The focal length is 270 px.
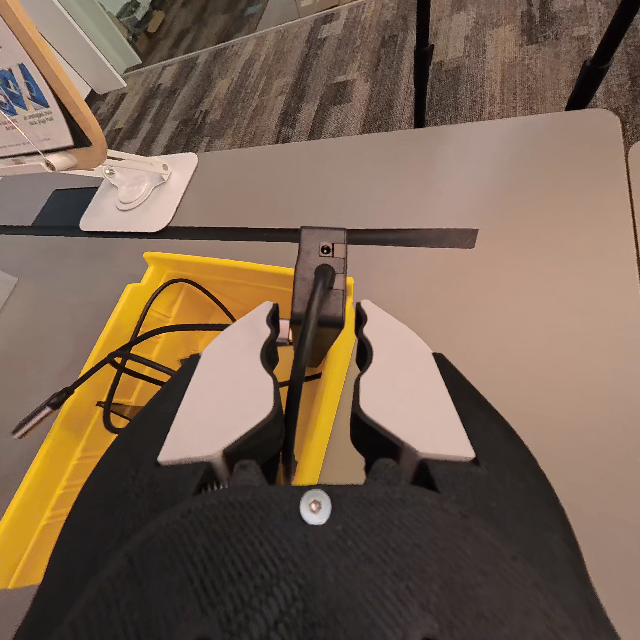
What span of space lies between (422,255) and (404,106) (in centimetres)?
151.7

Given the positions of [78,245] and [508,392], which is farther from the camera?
[78,245]

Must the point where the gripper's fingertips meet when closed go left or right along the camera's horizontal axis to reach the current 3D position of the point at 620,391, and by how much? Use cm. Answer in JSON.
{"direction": "right", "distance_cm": 22.8}

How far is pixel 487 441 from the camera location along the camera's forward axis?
66mm

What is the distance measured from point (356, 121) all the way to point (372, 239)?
1481mm

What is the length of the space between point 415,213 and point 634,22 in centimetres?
185.3

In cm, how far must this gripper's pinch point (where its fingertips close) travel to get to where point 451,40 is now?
207.9

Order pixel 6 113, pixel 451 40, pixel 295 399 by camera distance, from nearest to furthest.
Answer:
1. pixel 295 399
2. pixel 6 113
3. pixel 451 40

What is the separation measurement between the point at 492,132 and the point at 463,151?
39 mm

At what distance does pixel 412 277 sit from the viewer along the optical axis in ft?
0.927

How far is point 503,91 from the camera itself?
121.0cm

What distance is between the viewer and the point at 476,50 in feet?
4.428

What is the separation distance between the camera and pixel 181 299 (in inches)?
11.58

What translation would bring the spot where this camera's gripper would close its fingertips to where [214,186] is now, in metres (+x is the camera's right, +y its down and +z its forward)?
(-0.168, -0.207, 0.285)

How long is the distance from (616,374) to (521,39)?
1904 millimetres

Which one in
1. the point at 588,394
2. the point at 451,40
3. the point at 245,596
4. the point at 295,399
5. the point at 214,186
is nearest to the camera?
the point at 245,596

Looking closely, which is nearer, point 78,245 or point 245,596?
point 245,596

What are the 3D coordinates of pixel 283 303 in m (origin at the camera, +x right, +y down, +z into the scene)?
(-0.035, -0.016, 0.258)

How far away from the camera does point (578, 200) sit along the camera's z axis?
0.855 feet

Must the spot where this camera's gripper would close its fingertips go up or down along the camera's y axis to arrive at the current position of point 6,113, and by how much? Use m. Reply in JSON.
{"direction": "up", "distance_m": 0.213}

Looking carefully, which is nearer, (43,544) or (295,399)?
(295,399)

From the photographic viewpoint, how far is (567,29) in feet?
4.012

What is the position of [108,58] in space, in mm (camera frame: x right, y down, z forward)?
(-2022, -2501, 2572)

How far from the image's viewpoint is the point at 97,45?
247.9 centimetres

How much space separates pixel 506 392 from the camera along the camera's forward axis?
0.224 meters

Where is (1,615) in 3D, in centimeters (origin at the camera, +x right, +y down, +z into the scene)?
(-33.5, 31.1, 28.2)

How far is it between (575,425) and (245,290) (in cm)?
29.2
